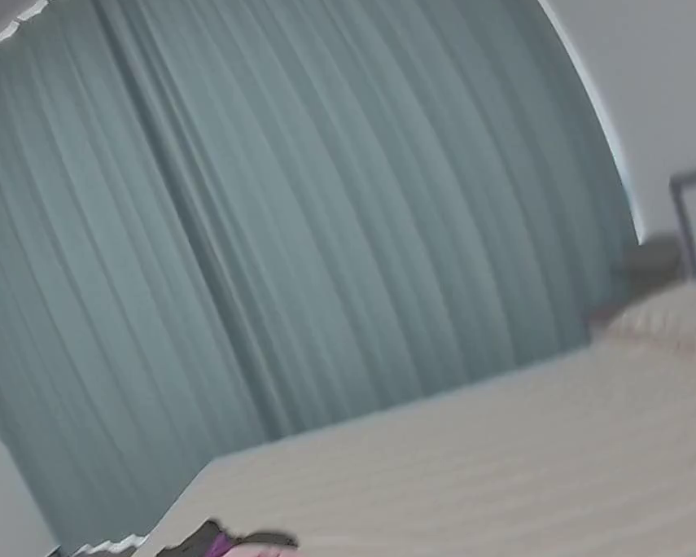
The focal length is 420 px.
Q1. Where along the depth axis is the spot at pixel <448, 317>, counting from the camera? A rough figure will do.
A1. 1.7m

Q2. The spot at pixel <11, 412> is how far from the camera? A rough figure will do.
A2. 1.7m

Q3. Quick one: depth of the spot at pixel <514, 135>? A rough figure will do.
A3. 1.8m

Q4. Report the depth value at the spot at pixel <106, 235>. A rough figure will do.
A4. 1.7m

